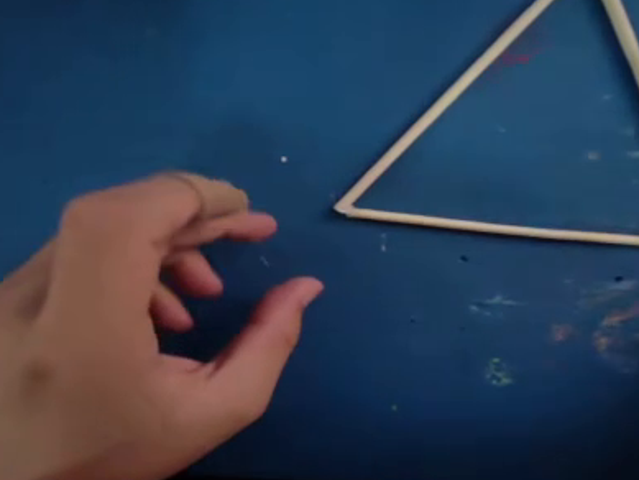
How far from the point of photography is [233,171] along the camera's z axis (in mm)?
205

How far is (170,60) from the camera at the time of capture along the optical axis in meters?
0.20

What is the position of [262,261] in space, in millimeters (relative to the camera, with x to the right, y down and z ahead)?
(-24, 12, 208)

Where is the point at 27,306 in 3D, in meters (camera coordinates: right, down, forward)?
(-0.067, 0.020, 0.114)

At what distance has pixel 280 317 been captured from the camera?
168 mm

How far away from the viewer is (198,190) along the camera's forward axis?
0.13 metres

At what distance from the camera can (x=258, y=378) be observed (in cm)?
15.9

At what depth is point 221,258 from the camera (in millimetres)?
207

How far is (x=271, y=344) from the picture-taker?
163 millimetres

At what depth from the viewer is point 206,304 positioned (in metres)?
0.20

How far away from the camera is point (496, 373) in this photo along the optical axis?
21.6 cm
